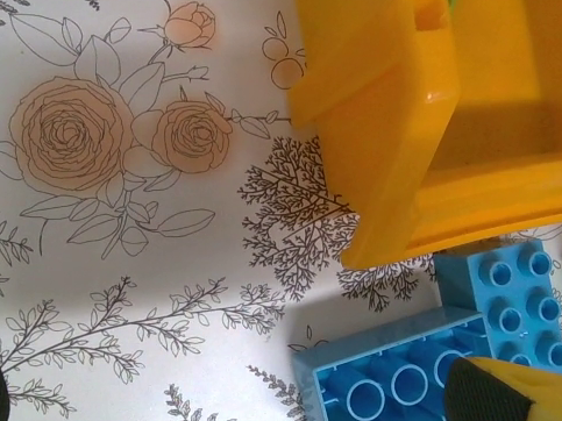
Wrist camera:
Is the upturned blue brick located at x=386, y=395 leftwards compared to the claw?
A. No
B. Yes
A
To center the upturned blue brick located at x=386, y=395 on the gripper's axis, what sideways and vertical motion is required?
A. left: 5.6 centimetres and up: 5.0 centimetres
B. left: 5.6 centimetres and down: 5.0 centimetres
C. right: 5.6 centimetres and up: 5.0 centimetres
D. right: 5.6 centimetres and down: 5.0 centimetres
D
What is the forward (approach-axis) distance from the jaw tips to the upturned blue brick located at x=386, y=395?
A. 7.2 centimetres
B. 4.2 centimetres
B
